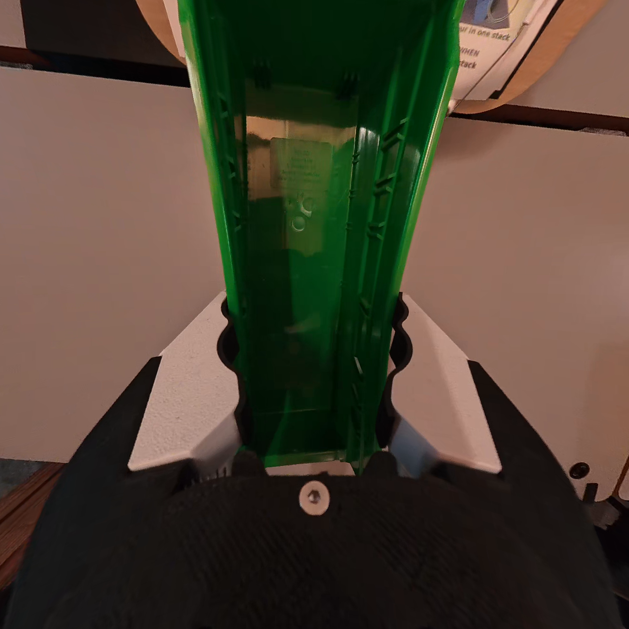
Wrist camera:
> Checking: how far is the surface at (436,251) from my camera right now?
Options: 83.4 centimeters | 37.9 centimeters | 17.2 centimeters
37.9 centimeters
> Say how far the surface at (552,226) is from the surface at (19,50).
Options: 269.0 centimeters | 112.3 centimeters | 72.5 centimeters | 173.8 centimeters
72.5 centimeters
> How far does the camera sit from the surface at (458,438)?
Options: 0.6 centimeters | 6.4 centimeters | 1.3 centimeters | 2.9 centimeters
6.4 centimeters
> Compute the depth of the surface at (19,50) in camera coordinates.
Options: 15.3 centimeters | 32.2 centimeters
32.2 centimeters
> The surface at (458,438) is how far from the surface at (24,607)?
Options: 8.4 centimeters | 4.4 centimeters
8.4 centimeters
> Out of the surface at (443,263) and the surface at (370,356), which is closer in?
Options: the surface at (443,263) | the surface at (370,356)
the surface at (370,356)
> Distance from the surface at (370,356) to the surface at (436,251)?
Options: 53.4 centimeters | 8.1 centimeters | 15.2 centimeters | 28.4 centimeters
28.4 centimeters
